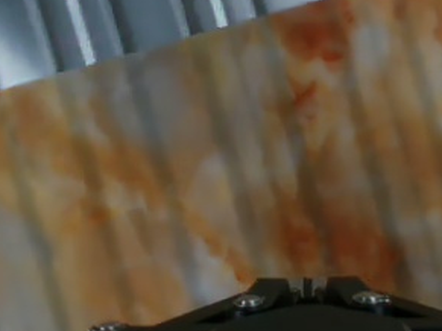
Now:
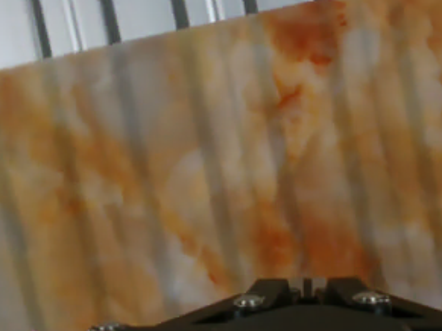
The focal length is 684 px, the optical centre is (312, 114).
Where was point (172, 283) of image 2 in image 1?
[199, 285]
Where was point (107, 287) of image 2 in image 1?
[133, 295]
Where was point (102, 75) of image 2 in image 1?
[118, 85]
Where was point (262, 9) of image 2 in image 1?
[270, 11]
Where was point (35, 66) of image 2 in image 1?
[51, 80]
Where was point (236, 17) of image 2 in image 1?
[245, 20]
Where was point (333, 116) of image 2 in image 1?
[347, 110]
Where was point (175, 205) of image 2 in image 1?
[196, 208]
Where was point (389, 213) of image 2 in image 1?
[408, 202]
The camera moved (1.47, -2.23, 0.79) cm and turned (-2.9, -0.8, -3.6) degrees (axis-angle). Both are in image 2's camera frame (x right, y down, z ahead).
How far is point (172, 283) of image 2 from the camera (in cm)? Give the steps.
Match in image 1: (199, 285)
Lens distortion: small
With the camera's turn undone = (199, 285) rotated by (2.9, 0.8, 3.6) degrees = (201, 241)
Parallax in y = 241 - 283 = -42 px
Pixels from centre = 241 - 114 = 127 px
Depth = (focal length * move down - pixels from centre * move ahead) / parallax = (684 * (-2.23) - 127 * 0.79) / (-42) = (-1525.32 - 100.33) / (-42) = -1625.65 / (-42) = 38.7 cm
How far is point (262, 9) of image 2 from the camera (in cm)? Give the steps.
Match in image 1: (270, 11)
Lens distortion: small
With the camera's turn undone = (270, 11) rotated by (2.9, 0.8, 3.6) degrees = (287, -27)
Parallax in y = -27 - 9 = -36 px
Pixels from centre = -27 - 114 = -141 px
Depth = (focal length * move down - pixels from centre * move ahead) / parallax = (684 * (-2.23) - (-141) * 0.79) / (-36) = (-1525.32 - (-111.39)) / (-36) = -1413.93 / (-36) = 39.3 cm
